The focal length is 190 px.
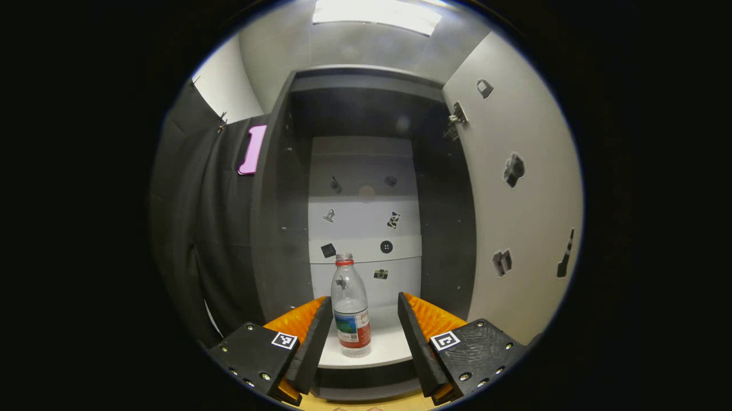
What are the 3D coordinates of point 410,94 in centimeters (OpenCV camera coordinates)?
(10.8, -29.8, 33.4)

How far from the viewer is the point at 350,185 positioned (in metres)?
0.554

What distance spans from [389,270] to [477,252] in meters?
0.309

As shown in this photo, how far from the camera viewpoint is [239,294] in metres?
0.596

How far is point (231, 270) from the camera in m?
0.614

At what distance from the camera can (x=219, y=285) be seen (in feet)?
1.901

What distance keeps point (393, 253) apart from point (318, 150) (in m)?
0.439

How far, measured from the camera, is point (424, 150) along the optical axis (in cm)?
48.3

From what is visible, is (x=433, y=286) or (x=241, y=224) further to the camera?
(x=241, y=224)

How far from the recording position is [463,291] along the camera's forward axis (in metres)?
0.307

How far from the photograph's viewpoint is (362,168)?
1.855 ft

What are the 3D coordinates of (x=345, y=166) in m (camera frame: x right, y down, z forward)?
(-0.058, -0.148, 0.557)

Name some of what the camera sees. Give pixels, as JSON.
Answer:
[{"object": "dark cabinet", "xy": [274, 217]}, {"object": "grey cabinet door", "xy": [514, 217]}, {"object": "clear plastic bottle", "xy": [350, 311]}]

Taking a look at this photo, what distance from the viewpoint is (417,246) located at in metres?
0.549

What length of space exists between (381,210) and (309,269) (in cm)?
29.8

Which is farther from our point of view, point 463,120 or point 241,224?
point 241,224

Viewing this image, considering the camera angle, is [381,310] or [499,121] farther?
[381,310]

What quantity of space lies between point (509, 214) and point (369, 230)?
0.396m
